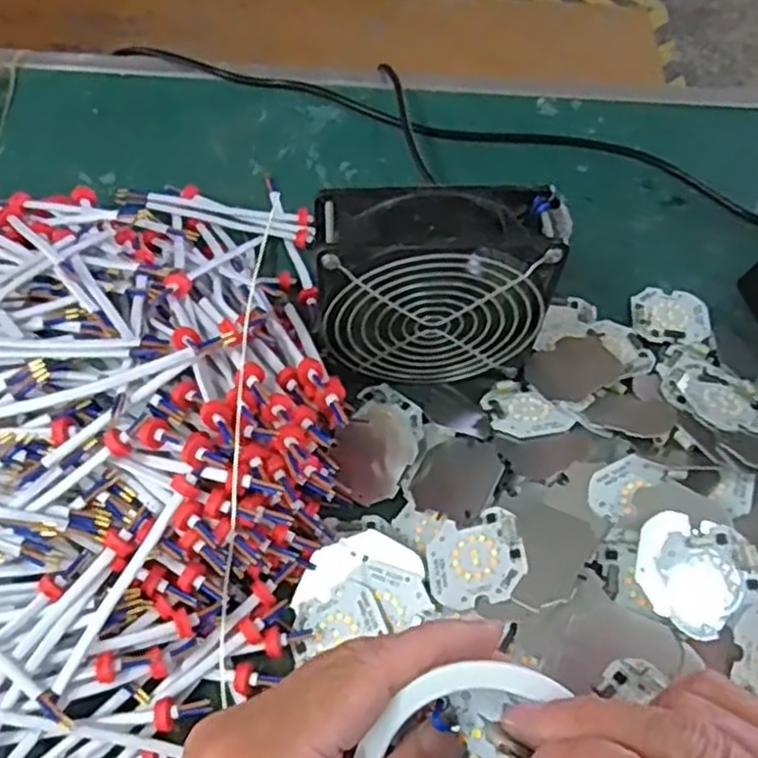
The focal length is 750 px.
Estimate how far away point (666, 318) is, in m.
0.469
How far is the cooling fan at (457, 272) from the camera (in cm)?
40.2
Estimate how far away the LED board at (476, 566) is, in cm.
35.6
